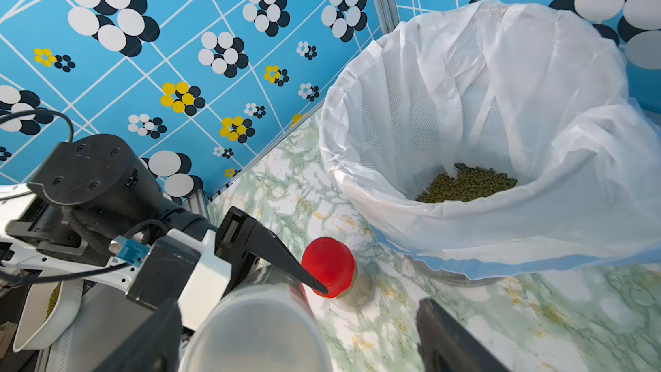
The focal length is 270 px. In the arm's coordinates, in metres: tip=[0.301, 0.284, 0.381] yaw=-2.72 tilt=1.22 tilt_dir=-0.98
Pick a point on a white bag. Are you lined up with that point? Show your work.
White bag: at (491, 84)
Going straight down, the gripper lands at: (299, 317)
Offset right in the picture ≈ 0.174 m
Offset up in the picture ≈ 0.249 m
Picture right, in the arm's axes = (cos(yaw), sin(yaw)) = (cos(-2.72), sin(-2.72)) = (-0.912, -0.409)
Picture up, in the arm's axes = (-sin(yaw), cos(yaw)) = (0.409, -0.912)
Move = offset right × picture right + offset up × picture up = 0.174 × (-0.912, -0.409) + 0.249 × (0.409, -0.912) = (-0.057, -0.298) m
Goal = tip + move = (0.301, 0.284) + (-0.057, -0.298) = (0.244, -0.014) m
Distance to move = √((-0.057)² + (-0.298)²) = 0.303 m
Lined up (within 0.02 m)? 0.303 ≥ 0.02, so no
